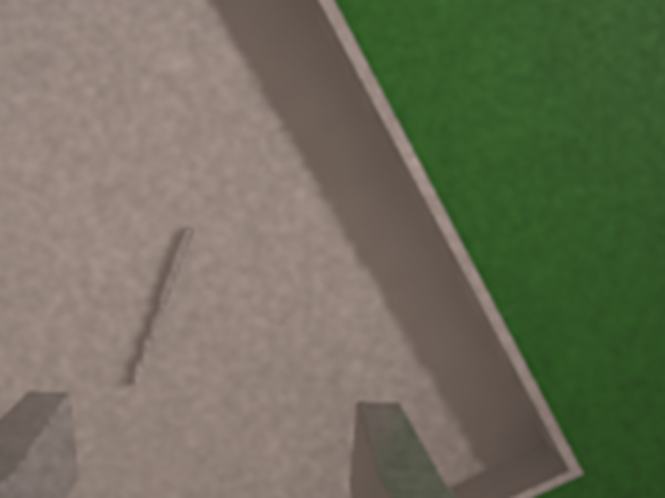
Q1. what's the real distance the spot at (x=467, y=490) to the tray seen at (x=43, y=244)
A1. 166 mm

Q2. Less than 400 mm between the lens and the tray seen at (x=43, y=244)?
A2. yep

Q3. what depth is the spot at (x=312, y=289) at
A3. 181 mm

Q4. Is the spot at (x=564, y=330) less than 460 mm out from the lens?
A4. yep

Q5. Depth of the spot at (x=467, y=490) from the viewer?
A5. 199 mm

